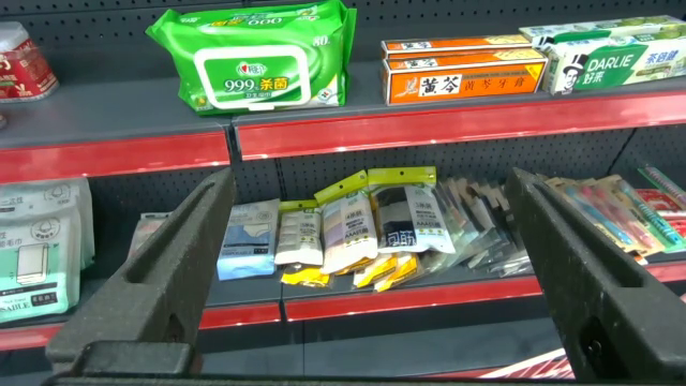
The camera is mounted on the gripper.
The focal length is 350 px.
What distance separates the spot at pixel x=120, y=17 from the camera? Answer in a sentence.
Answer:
The depth of the spot at pixel x=120, y=17 is 60.2cm.
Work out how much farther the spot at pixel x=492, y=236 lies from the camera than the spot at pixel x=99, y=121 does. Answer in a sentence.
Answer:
From the camera, the spot at pixel x=492, y=236 is more distant than the spot at pixel x=99, y=121 by 30.6cm.
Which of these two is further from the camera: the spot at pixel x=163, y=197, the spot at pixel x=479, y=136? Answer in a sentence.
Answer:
Comparing how far the spot at pixel x=163, y=197 and the spot at pixel x=479, y=136 are from the camera, the farther is the spot at pixel x=163, y=197.
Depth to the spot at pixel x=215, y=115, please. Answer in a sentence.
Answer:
From where the picture was taken, the spot at pixel x=215, y=115 is about 43.6cm away.
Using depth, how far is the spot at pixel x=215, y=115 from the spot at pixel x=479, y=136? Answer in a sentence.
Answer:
A string stretched from the spot at pixel x=215, y=115 to the spot at pixel x=479, y=136 would measure 32.1cm.
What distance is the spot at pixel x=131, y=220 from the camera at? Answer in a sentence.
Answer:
By my estimate, the spot at pixel x=131, y=220 is 87.3cm from the camera.
